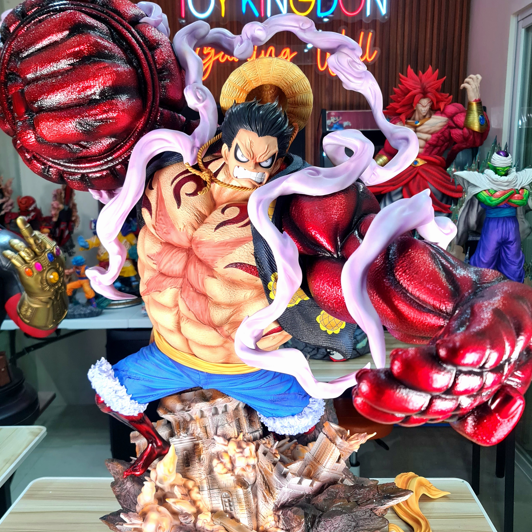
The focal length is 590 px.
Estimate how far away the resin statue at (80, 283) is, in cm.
291.6
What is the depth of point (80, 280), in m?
2.849
